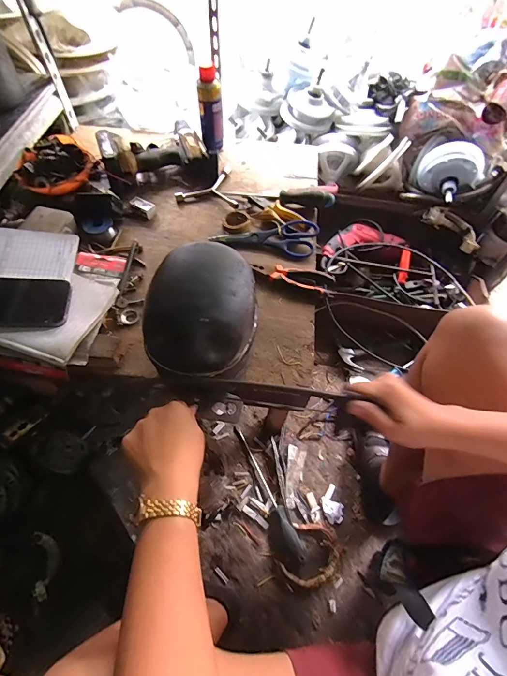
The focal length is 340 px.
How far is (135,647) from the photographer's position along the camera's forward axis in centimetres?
23.9

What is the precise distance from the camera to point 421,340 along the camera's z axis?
893mm

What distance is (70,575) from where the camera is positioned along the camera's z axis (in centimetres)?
69.8

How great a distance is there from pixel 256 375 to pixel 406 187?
75.6cm

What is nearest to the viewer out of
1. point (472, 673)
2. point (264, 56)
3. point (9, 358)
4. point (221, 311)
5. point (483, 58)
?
point (472, 673)

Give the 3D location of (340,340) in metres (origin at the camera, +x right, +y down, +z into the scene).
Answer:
(0.232, 0.007, 0.922)

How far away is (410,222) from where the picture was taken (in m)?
0.968

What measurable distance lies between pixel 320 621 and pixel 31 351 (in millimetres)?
692

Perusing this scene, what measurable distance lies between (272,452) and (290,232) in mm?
485

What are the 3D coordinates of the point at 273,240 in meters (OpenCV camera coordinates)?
(0.038, -0.189, 0.668)

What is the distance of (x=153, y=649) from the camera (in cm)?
23.3

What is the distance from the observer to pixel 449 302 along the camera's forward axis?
3.053 feet

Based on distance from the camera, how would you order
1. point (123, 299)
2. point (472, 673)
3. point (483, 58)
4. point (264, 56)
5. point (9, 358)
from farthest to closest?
point (264, 56), point (483, 58), point (123, 299), point (9, 358), point (472, 673)

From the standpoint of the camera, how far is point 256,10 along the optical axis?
92.6 centimetres

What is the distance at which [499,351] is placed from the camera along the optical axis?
0.428 m

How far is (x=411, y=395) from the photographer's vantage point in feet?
1.238

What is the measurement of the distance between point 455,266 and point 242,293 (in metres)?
0.791

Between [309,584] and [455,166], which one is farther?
[455,166]

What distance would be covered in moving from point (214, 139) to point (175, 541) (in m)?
0.779

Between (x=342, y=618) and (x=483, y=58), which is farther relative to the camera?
(x=483, y=58)

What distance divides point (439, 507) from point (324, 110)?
0.970 meters

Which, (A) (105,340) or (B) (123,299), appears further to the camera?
(B) (123,299)

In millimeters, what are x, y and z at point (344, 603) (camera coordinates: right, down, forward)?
(173, 507, 659)
